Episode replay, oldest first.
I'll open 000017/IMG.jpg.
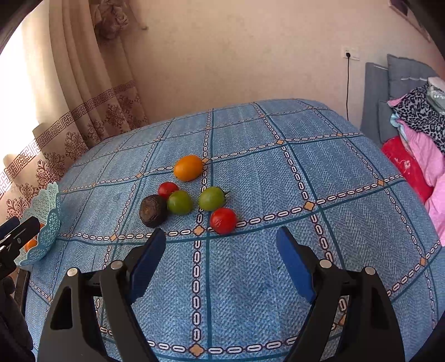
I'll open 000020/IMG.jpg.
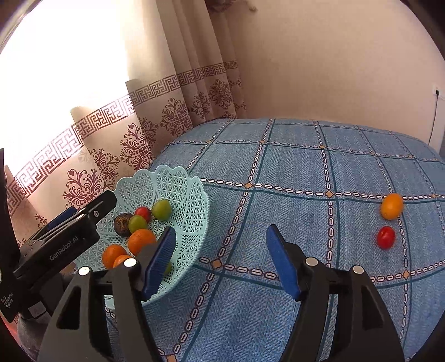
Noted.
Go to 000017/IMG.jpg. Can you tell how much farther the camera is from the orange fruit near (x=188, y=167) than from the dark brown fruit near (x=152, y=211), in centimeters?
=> 4.3 cm
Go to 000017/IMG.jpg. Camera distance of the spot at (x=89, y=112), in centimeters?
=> 53.1 cm
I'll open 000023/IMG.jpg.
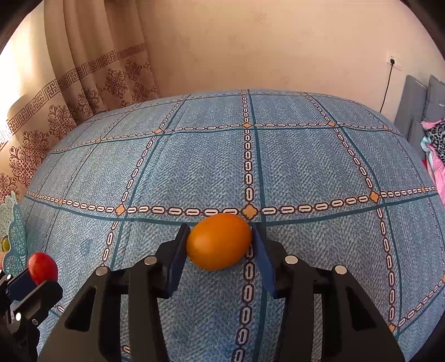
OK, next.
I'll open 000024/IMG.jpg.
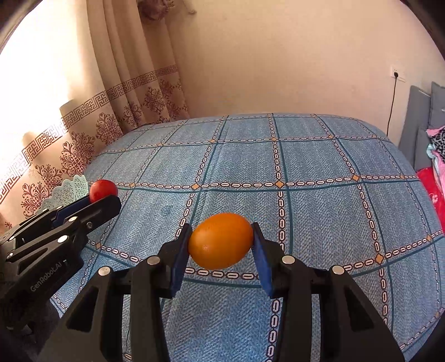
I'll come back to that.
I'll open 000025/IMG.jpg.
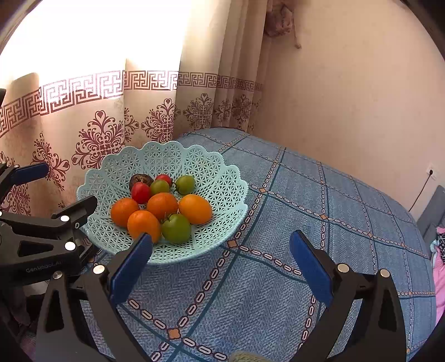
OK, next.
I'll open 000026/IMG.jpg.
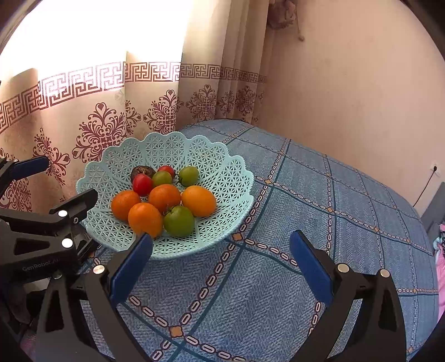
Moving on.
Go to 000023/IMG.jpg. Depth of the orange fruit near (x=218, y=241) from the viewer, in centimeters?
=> 9.5 cm
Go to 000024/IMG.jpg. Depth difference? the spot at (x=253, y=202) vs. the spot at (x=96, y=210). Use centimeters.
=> 12.2 cm
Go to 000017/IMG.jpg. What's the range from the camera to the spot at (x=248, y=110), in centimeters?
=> 40.7 cm
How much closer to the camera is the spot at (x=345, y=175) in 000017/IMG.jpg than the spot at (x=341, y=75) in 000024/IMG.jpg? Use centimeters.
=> 49.5 cm
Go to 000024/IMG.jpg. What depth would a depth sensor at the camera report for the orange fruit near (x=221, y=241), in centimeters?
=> 9.5 cm
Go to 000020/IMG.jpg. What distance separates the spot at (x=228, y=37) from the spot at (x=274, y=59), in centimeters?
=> 29.3 cm
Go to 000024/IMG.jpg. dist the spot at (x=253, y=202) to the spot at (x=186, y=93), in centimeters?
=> 102.5 cm
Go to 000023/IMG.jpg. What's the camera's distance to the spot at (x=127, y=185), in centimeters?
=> 16.8 cm
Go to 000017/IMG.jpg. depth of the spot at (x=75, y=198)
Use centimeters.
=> 27.7 cm
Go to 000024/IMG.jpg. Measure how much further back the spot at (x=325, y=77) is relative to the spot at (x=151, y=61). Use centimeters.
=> 15.5 cm
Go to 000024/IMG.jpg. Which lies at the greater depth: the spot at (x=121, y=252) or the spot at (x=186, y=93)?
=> the spot at (x=186, y=93)
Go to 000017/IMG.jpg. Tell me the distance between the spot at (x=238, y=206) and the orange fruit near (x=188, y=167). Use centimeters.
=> 8.8 cm
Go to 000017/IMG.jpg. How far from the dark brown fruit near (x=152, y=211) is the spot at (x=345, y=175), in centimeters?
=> 25.2 cm
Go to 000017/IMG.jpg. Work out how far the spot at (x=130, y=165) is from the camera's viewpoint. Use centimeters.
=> 31.8 cm
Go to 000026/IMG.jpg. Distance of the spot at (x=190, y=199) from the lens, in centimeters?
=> 19.6 cm
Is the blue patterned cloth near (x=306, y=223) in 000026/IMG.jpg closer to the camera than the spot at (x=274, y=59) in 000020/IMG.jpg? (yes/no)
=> yes
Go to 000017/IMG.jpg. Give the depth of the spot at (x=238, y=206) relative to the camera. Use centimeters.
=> 19.8 cm
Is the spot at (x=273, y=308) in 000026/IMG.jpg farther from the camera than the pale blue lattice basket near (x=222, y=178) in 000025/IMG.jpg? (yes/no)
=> no
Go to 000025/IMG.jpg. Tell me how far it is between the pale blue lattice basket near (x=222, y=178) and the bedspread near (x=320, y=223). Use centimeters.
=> 18.5 cm
